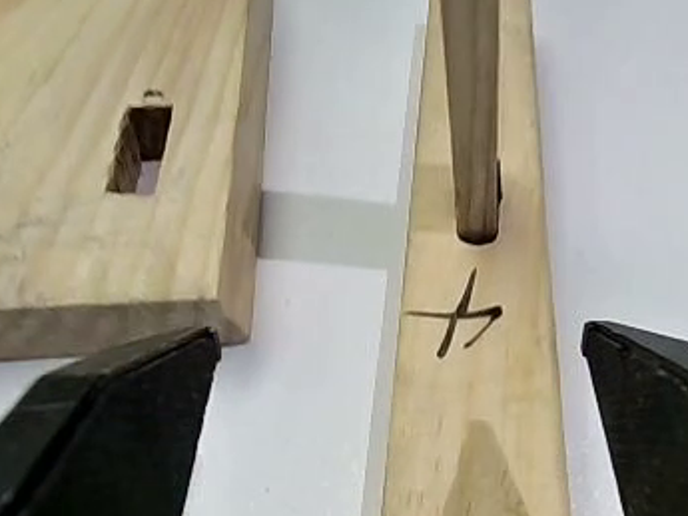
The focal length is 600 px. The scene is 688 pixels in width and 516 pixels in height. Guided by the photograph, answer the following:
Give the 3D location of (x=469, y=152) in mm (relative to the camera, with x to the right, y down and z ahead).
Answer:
(29, -24, 138)

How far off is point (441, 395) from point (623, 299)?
0.070 m

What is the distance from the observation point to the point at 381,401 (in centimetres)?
15.4

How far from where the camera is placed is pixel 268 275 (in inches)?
7.22

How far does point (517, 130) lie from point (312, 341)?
0.088 meters

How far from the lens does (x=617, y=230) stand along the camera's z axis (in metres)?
0.183

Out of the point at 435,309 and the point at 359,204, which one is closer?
the point at 435,309

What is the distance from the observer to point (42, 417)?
67 millimetres

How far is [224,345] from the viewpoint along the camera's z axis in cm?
16.9

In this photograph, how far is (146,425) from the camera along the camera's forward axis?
0.079 meters

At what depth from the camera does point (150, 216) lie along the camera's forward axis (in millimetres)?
160

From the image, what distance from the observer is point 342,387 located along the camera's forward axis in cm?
15.7

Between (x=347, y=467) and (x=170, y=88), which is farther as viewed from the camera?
(x=170, y=88)

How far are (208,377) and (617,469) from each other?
67mm

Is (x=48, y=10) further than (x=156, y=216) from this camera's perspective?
Yes

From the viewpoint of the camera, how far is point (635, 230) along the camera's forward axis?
18.2 centimetres

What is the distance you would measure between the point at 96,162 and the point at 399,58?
12.4cm

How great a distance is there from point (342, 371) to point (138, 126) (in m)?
0.095

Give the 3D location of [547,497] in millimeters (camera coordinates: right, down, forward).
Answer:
(41, 48, 116)

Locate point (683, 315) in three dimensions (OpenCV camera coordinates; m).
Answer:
(0.094, 0.016, 0.161)

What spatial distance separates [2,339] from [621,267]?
0.167m
